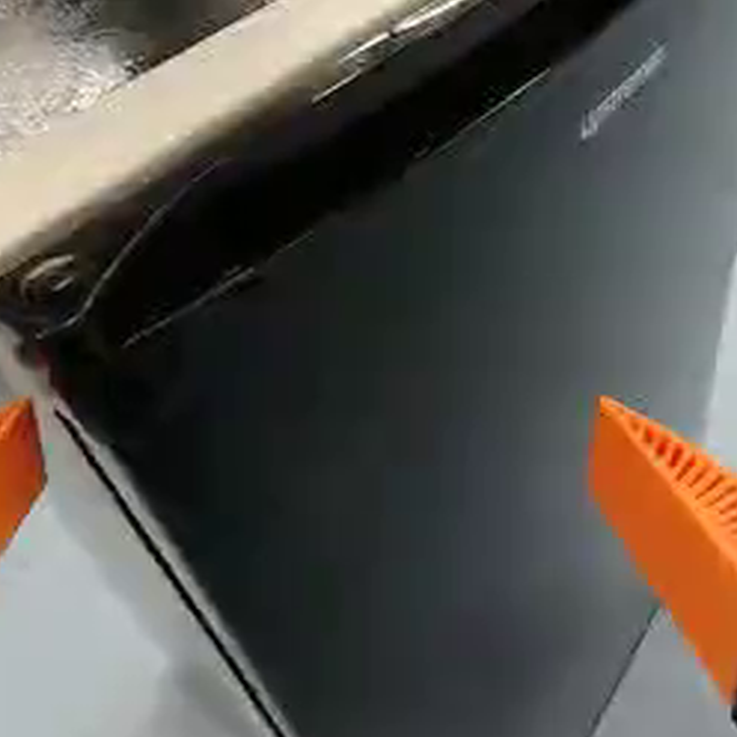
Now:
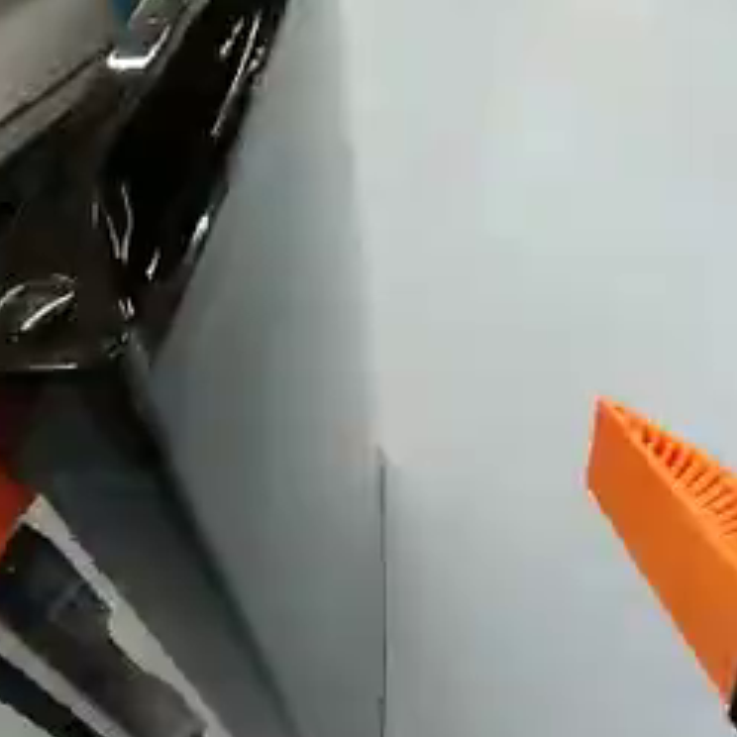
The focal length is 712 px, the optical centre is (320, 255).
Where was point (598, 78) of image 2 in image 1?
out of view
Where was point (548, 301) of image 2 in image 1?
out of view
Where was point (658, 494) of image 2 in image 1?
on the gripper
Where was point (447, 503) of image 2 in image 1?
out of view
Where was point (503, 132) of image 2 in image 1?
out of view
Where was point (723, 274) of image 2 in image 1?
out of view
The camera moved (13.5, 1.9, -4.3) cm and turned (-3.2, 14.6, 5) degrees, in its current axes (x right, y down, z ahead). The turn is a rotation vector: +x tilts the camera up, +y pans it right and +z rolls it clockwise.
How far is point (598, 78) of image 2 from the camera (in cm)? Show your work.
Match in image 1: out of view, so can't triangulate
Depth by eye ≈ 160.8 cm
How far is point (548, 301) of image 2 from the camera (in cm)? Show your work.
Match in image 1: out of view, so can't triangulate
Depth by eye ≈ 112.1 cm
